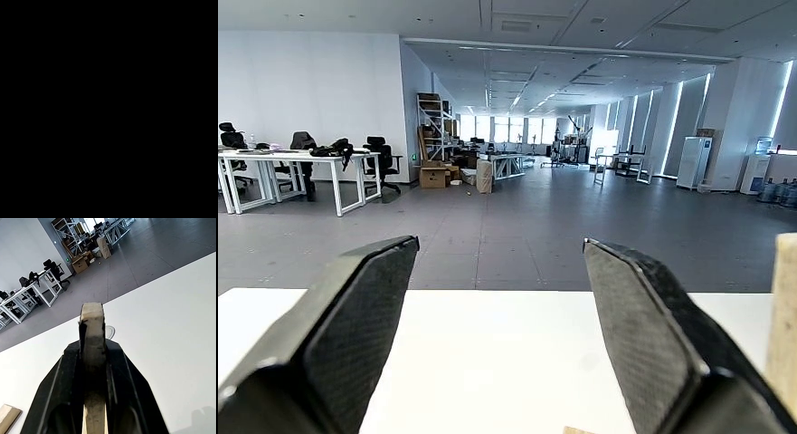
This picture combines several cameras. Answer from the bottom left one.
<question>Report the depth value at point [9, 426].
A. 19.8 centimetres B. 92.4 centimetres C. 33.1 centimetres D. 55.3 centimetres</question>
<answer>A</answer>
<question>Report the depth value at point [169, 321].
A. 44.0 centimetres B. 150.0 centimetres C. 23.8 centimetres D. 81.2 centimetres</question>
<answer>C</answer>
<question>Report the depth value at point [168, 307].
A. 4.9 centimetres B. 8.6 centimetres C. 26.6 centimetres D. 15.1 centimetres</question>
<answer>C</answer>
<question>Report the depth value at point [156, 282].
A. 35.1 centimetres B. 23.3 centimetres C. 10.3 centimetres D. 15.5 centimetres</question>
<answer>A</answer>
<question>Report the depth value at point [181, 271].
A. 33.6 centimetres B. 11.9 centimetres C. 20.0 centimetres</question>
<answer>A</answer>
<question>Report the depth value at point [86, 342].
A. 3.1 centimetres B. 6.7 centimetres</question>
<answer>B</answer>
